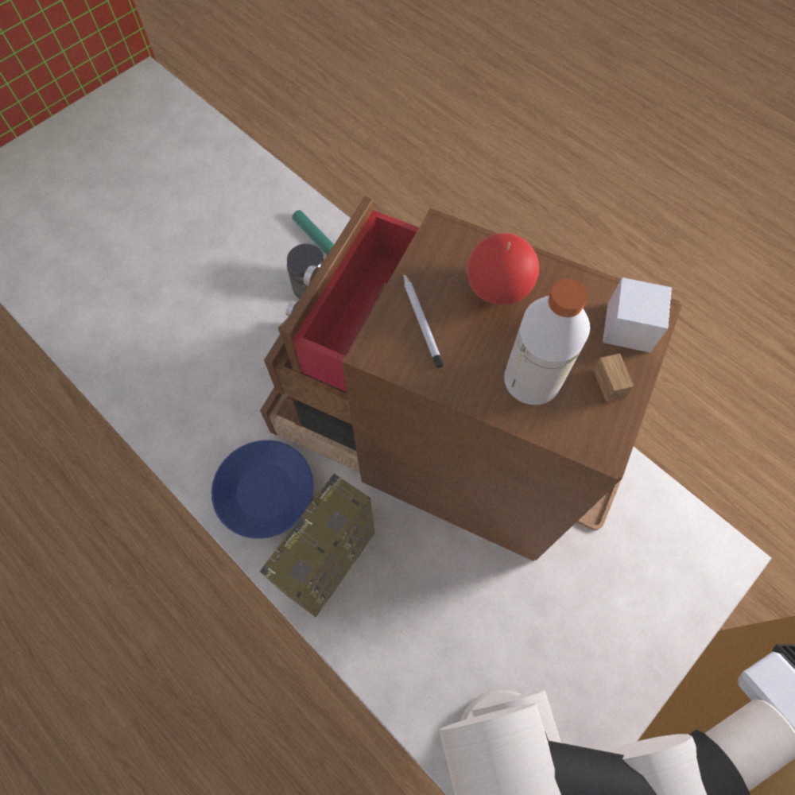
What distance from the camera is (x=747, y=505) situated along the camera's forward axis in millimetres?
1849

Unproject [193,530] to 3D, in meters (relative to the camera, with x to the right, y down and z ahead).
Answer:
(-0.563, 0.368, 1.816)

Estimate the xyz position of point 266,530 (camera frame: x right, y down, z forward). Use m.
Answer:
(-0.208, 0.212, 1.044)

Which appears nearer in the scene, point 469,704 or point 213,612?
point 469,704

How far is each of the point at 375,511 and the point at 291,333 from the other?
0.440m

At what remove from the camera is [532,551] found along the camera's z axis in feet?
3.268

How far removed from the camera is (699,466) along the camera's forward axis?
1896 mm

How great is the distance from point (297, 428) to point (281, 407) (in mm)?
49

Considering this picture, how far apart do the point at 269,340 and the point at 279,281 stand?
129 mm

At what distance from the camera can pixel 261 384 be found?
1168 mm

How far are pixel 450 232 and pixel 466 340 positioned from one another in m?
0.145

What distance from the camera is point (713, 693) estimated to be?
1.176m

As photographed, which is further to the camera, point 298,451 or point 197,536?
point 197,536

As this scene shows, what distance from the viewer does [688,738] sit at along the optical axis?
64.1 cm

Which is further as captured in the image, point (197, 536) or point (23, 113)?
point (197, 536)

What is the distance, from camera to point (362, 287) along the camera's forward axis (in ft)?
2.825

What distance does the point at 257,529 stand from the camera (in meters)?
1.047
